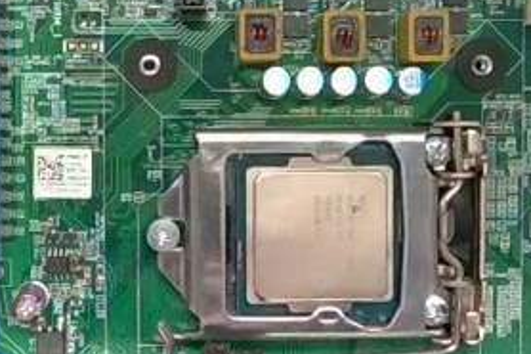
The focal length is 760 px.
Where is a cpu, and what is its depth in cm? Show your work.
Position in the image: (319, 230)
Endpoints: (247, 233), (392, 233)
Size in the image = 392 - 247 = 145 px
Real size ≈ 3.2 cm
Distance = focal length * real size / size in the image = 760 * 3.2 / 145 = 16.8 cm
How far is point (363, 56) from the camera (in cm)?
16.4
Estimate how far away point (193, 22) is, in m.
0.171
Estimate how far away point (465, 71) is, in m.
0.172
